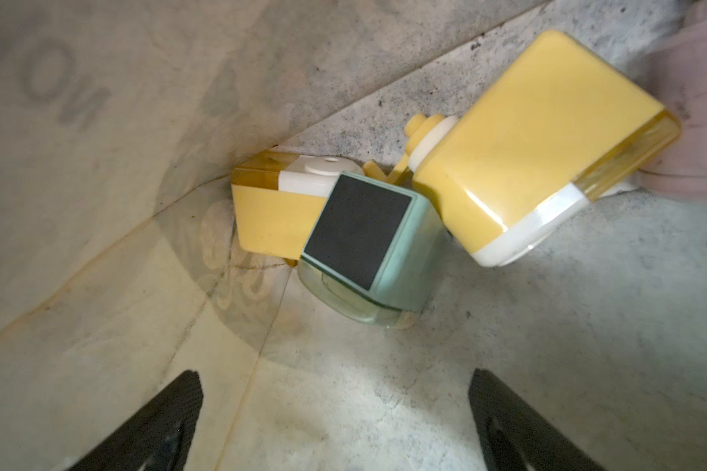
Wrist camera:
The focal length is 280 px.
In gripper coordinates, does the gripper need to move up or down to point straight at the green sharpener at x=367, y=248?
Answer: Up.
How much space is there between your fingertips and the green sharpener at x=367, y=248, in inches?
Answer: 2 in.
